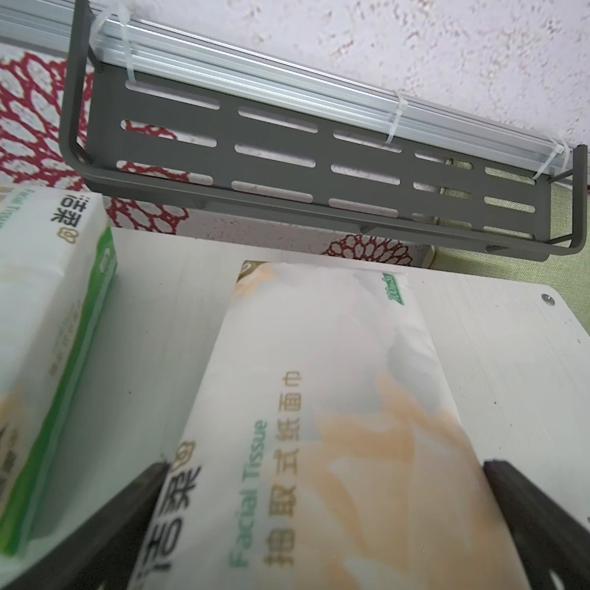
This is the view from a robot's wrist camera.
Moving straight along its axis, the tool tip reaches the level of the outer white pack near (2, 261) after 2 in.
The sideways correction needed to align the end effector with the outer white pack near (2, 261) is 5 in to the left.
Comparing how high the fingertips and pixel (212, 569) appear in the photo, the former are higher.
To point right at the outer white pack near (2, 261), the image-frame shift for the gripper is up.
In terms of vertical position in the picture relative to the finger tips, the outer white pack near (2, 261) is further up.
